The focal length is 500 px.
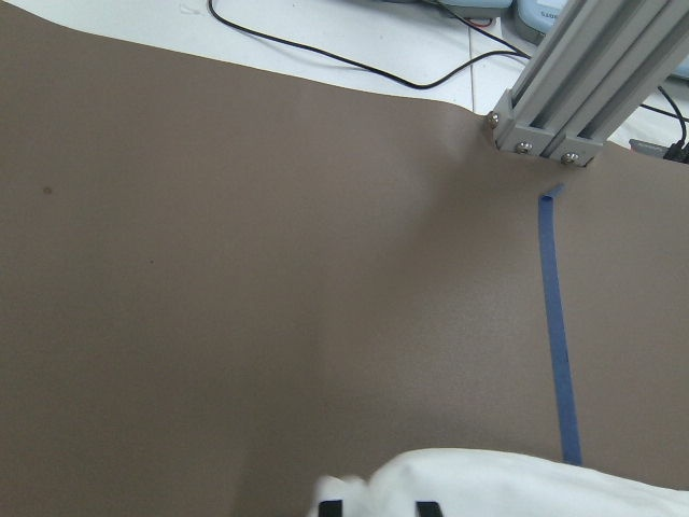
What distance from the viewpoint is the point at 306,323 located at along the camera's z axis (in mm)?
247

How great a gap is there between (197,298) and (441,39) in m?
0.436

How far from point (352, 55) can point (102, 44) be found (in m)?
0.266

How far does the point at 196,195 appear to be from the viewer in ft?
0.879

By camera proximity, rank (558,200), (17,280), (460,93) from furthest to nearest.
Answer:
(460,93) → (558,200) → (17,280)

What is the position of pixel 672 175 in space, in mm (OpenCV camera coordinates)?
(230, -61, 351)

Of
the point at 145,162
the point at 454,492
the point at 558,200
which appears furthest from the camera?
the point at 558,200

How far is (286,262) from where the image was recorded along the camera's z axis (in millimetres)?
261

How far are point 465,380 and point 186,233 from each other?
0.524 ft

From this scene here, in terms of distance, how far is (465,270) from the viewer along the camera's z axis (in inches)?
11.03

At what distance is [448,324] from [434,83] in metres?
0.327

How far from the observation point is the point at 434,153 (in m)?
0.315

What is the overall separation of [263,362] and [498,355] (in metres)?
0.121

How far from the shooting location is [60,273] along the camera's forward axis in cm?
23.5

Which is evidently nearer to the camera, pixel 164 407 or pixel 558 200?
pixel 164 407

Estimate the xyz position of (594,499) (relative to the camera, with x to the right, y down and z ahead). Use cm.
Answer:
(10.9, 10.4, 21.9)

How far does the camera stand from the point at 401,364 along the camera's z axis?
0.810ft

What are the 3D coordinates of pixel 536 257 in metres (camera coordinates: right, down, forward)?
(0.112, -0.002, 0.294)

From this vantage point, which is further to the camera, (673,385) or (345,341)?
(673,385)

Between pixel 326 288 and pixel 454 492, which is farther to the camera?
pixel 326 288

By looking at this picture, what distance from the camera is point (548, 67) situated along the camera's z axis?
0.274m

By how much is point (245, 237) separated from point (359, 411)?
0.346ft

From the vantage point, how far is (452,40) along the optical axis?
549 millimetres
